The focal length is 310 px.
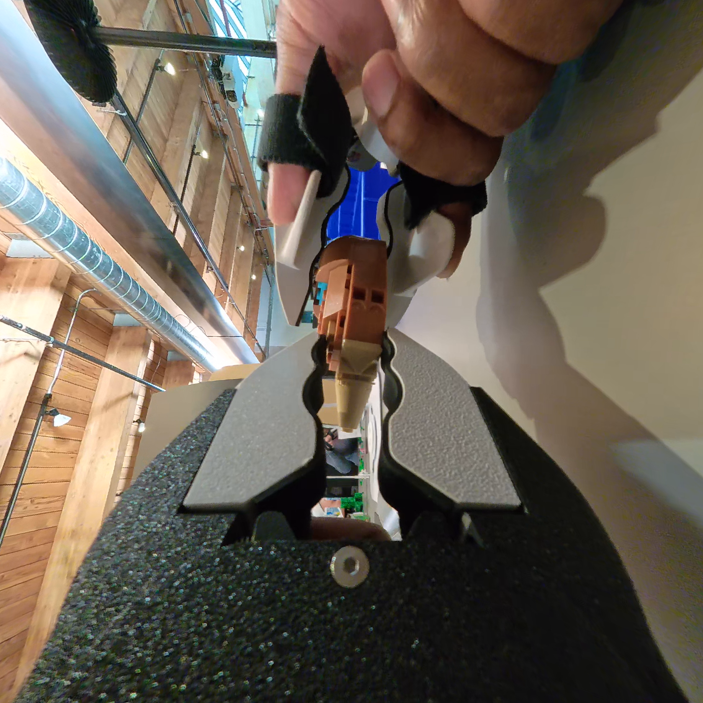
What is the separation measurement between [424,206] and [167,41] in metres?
1.665

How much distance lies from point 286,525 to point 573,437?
0.359 ft

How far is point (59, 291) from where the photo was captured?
8.126 ft

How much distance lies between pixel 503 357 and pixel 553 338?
3.7 centimetres

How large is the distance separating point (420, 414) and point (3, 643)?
429.0 cm

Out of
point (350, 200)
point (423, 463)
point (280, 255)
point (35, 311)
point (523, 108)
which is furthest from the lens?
point (35, 311)

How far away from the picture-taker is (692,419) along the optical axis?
0.076 meters

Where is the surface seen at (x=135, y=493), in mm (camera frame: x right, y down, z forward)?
(-45, 30, 64)

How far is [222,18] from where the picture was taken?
505.2 centimetres

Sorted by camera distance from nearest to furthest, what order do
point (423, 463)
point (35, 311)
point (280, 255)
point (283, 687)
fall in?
point (283, 687), point (423, 463), point (280, 255), point (35, 311)

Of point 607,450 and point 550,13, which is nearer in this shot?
point 550,13

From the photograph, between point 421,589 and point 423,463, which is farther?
point 423,463

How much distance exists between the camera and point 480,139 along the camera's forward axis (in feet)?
0.345

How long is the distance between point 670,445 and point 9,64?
277.3 centimetres

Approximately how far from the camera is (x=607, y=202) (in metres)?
0.102

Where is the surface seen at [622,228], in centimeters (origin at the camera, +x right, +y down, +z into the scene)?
(8.4, -3.8, 9.6)

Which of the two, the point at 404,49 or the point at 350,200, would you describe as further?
the point at 350,200

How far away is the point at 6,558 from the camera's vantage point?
244.3 centimetres

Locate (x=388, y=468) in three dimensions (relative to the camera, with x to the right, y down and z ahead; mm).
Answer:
(8, 27, 70)

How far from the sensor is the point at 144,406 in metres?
4.192

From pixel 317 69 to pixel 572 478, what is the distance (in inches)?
6.35

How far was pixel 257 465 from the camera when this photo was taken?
0.231ft

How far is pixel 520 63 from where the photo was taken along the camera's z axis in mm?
83
